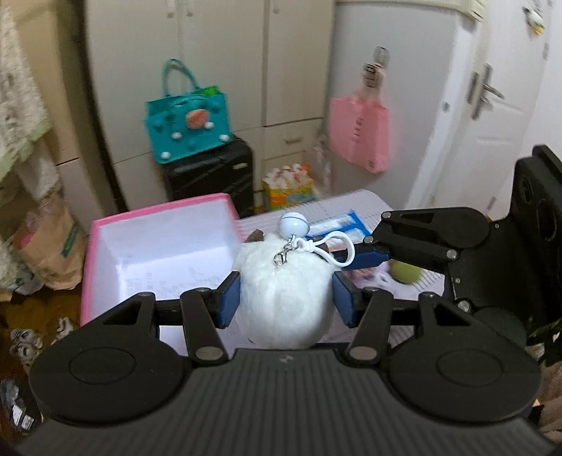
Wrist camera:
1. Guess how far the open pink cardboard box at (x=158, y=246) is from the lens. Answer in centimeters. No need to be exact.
38 centimeters.
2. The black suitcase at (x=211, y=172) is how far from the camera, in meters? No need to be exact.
0.95 meters.
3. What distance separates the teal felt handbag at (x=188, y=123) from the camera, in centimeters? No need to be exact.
81 centimeters.
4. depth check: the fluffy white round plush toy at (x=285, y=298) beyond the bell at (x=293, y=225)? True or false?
False.
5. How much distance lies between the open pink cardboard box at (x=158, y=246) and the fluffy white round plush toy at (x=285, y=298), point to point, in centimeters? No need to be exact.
32 centimeters.
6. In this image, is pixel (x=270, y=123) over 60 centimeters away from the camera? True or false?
True.
